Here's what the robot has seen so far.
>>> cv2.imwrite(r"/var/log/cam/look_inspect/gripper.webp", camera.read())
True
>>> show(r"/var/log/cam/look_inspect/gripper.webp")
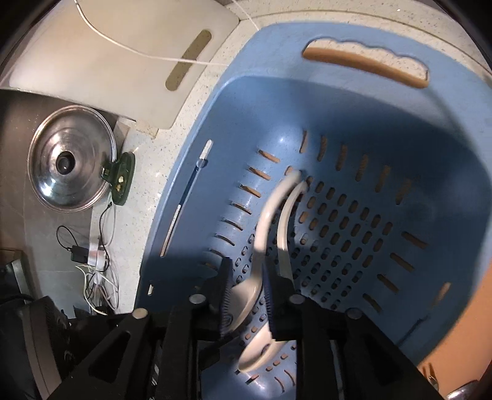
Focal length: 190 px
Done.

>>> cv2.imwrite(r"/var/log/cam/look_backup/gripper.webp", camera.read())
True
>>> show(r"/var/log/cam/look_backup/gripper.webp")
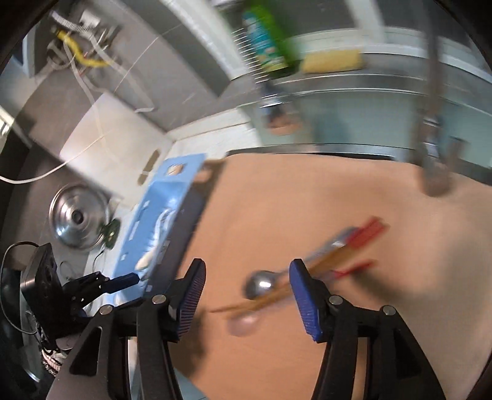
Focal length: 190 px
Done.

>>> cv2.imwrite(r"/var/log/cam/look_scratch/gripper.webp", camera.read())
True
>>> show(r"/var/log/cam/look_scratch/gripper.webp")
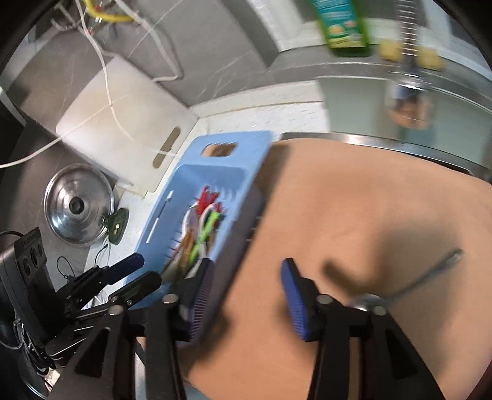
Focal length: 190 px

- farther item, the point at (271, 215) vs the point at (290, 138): The point at (290, 138)
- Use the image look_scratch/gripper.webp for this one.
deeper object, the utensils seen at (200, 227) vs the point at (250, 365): The utensils seen at (200, 227)
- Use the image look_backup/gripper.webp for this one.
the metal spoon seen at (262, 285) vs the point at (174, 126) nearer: The metal spoon seen at (262, 285)
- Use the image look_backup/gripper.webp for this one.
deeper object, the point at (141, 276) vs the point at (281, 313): The point at (141, 276)
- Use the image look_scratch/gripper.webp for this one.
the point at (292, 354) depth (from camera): 16.0 cm
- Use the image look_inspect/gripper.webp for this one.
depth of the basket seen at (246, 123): 13.7 cm
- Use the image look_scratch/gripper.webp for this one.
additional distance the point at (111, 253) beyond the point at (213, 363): 32.0 cm
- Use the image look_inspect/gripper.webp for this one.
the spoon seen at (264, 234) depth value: 13.7 cm
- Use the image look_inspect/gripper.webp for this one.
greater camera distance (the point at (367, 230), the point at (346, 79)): The point at (367, 230)
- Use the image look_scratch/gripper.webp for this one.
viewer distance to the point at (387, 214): 16.9 cm
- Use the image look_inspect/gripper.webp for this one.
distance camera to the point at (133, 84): 20.6 cm
